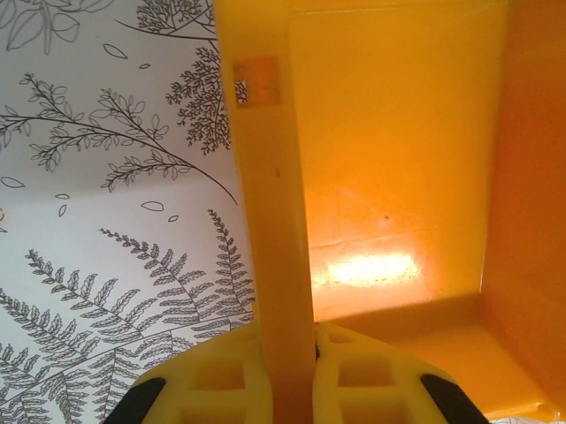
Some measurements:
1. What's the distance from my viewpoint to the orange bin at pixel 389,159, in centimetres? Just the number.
14.5
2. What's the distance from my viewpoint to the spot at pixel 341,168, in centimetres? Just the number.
14.2
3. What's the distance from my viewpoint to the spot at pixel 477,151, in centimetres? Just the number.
15.1
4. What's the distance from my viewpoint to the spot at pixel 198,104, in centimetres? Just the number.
13.5
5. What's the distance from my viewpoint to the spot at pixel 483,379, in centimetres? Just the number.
15.2
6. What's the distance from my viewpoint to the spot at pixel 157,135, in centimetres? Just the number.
13.5
